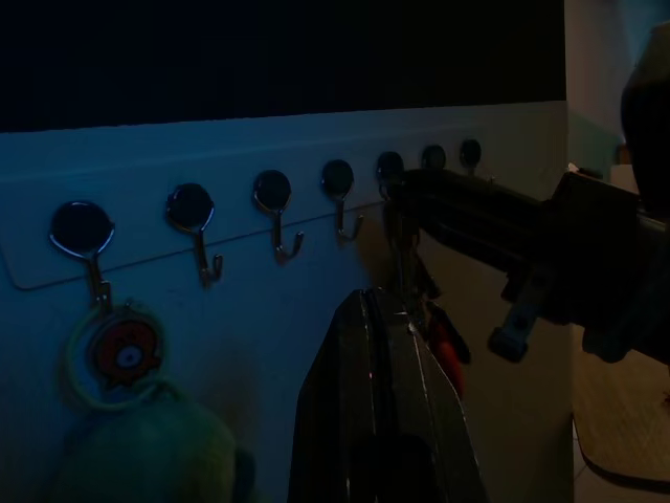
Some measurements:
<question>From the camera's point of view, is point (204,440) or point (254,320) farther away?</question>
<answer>point (254,320)</answer>
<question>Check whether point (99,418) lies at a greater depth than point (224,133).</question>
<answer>no</answer>
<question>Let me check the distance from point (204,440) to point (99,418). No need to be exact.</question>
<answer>4 centimetres</answer>
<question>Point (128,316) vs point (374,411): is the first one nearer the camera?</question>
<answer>no</answer>
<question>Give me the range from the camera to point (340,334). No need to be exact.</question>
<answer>9 centimetres</answer>
